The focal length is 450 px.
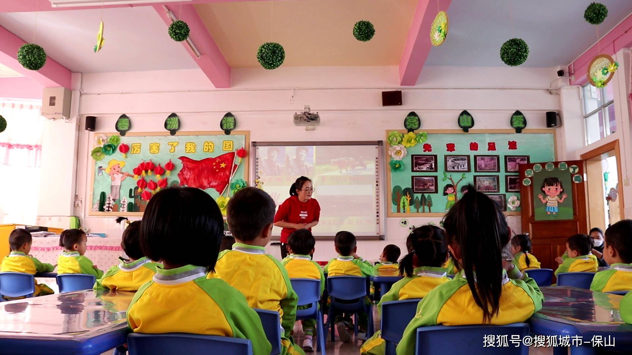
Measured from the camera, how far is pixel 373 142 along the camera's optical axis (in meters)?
6.32

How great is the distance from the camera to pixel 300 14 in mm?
5203

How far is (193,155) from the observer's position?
21.2 feet

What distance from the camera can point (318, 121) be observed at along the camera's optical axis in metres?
6.34

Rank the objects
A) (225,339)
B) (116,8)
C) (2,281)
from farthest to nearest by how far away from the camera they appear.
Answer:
1. (116,8)
2. (2,281)
3. (225,339)

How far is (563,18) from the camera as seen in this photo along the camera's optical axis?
5.25 m

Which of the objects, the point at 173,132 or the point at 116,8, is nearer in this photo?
the point at 116,8

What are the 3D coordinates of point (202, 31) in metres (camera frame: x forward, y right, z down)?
(5.41, -1.36, -1.76)

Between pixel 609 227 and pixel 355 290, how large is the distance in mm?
1543

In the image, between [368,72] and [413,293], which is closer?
[413,293]

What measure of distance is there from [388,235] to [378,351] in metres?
4.54

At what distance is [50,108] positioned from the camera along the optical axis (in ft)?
21.3

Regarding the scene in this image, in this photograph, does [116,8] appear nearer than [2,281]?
No

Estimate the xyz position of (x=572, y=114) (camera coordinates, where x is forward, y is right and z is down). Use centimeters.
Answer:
(637, 363, -89)

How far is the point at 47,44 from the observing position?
5.92m

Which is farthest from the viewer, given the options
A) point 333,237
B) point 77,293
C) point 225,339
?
point 333,237

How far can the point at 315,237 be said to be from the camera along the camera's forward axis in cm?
614

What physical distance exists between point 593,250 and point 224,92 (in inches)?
195

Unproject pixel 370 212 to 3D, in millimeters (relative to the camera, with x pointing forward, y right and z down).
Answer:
(6223, 756, 488)

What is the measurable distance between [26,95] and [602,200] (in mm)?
8852

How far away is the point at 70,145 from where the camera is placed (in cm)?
661

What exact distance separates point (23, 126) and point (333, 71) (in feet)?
17.0

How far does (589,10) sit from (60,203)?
264 inches
